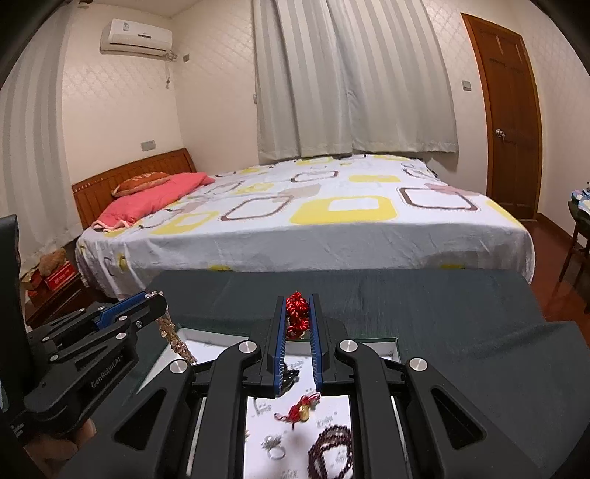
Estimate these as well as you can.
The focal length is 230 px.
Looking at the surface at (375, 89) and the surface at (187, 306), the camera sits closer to the surface at (187, 306).
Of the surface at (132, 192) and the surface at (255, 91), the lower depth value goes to the surface at (132, 192).
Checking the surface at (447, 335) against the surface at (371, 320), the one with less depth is the surface at (447, 335).
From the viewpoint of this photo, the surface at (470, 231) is 38.7 cm away.
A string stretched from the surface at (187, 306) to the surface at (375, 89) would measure 179.2 cm.
